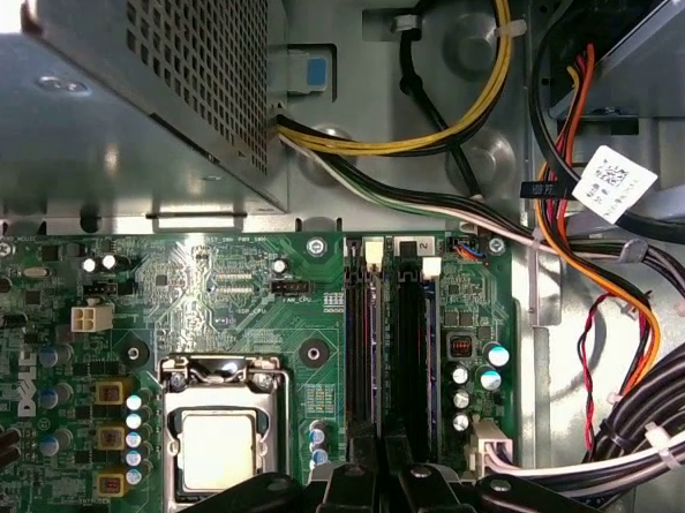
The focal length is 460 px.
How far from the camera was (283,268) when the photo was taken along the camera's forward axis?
18.4 centimetres

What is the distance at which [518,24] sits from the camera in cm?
14.2

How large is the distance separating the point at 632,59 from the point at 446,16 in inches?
3.45

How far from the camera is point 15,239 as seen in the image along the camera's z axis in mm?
194

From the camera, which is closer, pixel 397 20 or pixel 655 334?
pixel 655 334

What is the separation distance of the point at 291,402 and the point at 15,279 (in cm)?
12.8

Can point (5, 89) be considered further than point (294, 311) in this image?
No

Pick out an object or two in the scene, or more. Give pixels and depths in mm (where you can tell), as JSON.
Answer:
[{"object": "cable", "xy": [559, 224]}, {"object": "white code tag", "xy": [614, 182], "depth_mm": 102}, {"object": "motherboard", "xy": [233, 287], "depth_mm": 188}]

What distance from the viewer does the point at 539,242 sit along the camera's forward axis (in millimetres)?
168

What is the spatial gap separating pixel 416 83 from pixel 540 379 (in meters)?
0.14

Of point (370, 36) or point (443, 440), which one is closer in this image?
point (443, 440)

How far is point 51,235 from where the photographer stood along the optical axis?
0.19m

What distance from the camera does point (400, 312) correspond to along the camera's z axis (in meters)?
0.18

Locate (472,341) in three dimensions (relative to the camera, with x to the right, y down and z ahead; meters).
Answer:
(0.050, 0.033, 0.176)

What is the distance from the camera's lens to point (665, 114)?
18.1cm

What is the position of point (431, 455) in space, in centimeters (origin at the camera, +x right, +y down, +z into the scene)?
(3.3, 7.5, 16.9)

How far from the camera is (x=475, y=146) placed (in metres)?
0.19

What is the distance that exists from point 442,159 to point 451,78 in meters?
0.04
